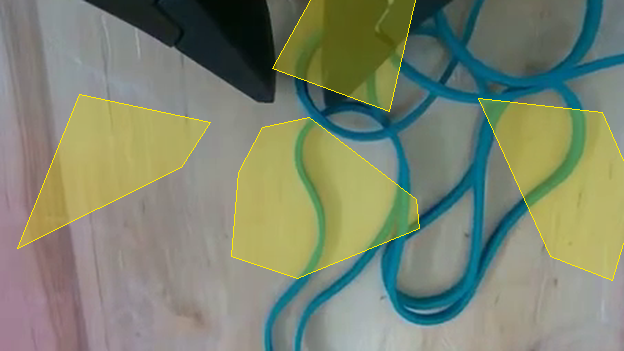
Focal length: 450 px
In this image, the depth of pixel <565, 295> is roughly 121 millimeters.
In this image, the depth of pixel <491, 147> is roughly 110 millimeters.
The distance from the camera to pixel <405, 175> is 113 millimeters.
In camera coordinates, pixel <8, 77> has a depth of 117 millimeters.
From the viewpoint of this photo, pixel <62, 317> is 137 millimeters away.
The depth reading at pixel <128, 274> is 131 millimeters.
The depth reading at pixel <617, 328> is 122 millimeters.
